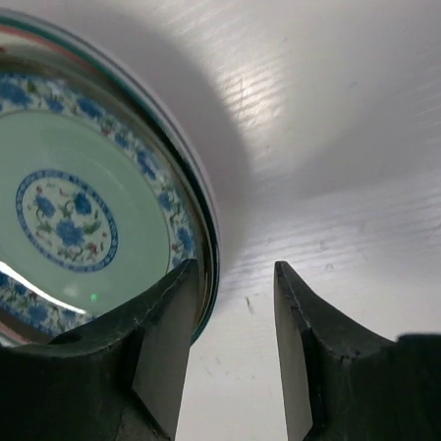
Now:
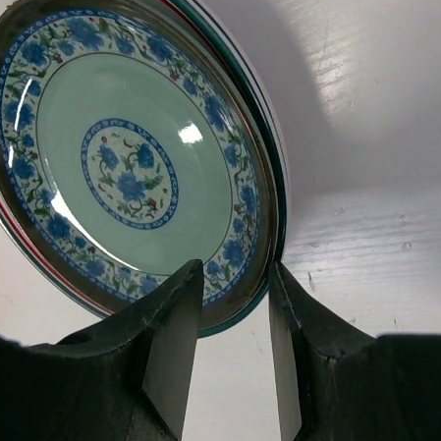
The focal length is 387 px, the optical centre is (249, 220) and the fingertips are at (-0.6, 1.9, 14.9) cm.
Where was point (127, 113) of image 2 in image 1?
[61, 164]
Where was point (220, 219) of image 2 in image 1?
[159, 258]
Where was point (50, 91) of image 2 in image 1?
out of view
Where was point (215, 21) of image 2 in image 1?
[139, 85]
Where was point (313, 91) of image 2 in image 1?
[235, 139]
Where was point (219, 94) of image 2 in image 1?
[149, 148]
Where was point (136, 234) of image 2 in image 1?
[78, 277]
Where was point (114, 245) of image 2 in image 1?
[56, 289]
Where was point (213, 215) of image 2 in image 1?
[153, 255]
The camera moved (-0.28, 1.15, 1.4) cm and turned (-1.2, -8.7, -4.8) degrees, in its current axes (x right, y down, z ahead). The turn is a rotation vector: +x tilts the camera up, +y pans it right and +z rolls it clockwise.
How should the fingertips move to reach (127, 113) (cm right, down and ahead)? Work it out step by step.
In image 1: (61, 164)
Lens distortion: small
Without the rotation = (61, 164) rotated by (1.2, 8.7, 4.8) degrees = (134, 147)
Shift in y = 147 − 113 = 34 px
Pixels from centre = 147 − 220 = -73 px
Depth = (focal length × move down − pixels from centre × move ahead) / shift = (387 × 1.15 − (-73) × 1.4) / 34 = (445.05 − (-102.2)) / 34 = 547.25 / 34 = 16.1 cm
Right of the camera = (x − centre x) × depth / focal length = (127 − 249) × 16.1 / 387 = -5.1 cm
Down from the camera = (y − centre y) × depth / focal length = (113 − 220) × 16.1 / 387 = -4.5 cm
Offset = (right, down, depth) − fingertips = (-5.1, -4.5, 16.1) − (-0.6, 1.9, 14.9) = (-4.5, -6.4, 1.2) cm
Between the fingers? no
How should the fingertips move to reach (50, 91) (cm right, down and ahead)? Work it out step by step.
In image 1: out of view, so can't triangulate
Depth by eye ≈ 17.1 cm
Right of the camera = (x − centre x) × depth / focal length = (50 − 249) × 17.1 / 387 = -8.8 cm
Down from the camera = (y − centre y) × depth / focal length = (91 − 220) × 17.1 / 387 = -5.7 cm
Offset = (right, down, depth) − fingertips = (-8.8, -5.7, 17.1) − (-0.6, 1.9, 14.9) = (-8.2, -7.6, 2.2) cm
Between the fingers? no
